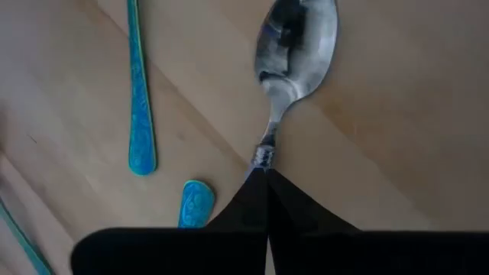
With a horizontal ruler's zero at the left edge of the photo, which has the larger reading, the teal-handled spoon seen at 141,140 or the silver spoon seen at 299,29?
a: the teal-handled spoon
b: the silver spoon
b
Suppose a hand passes sideways just in front of the lens, blocking the teal-handled spoon seen at 141,140 later than the silver spoon seen at 299,29. From which side, right or left, did it enter?
a: right
b: left
a
If the picture were mirrored top-to-bottom, would the silver spoon seen at 299,29 then sit nearer the bottom edge than the teal-handled spoon seen at 141,140?
a: no
b: yes
b
